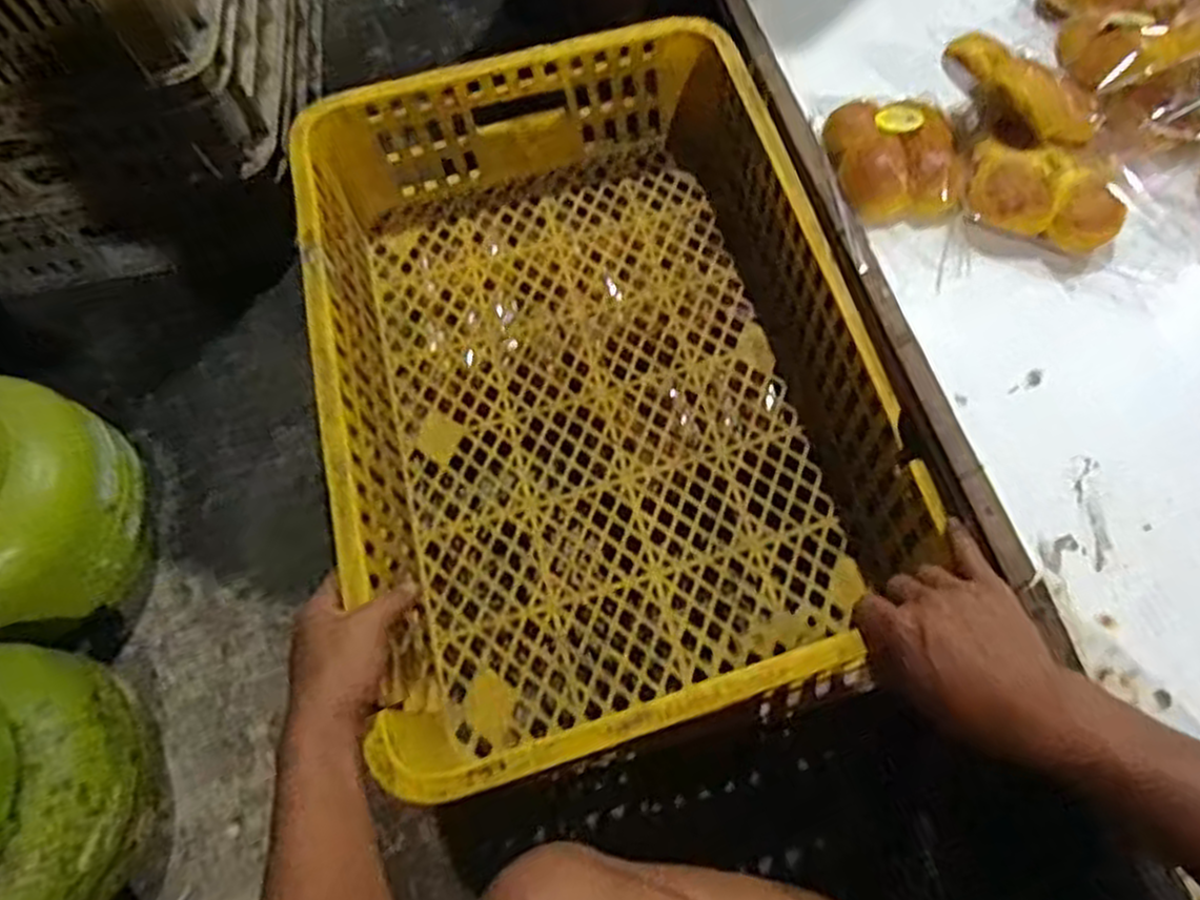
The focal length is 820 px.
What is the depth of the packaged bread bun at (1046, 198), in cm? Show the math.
Edges: (966, 183), (1127, 212)
Real size ≈ 13.0 cm
Size in pixels = √((1127 - 966)² + (212 - 183)²) = 164 px
Depth = focal length · real size / size in pixels = 820 · 13.0 / 164 = 65.0 cm
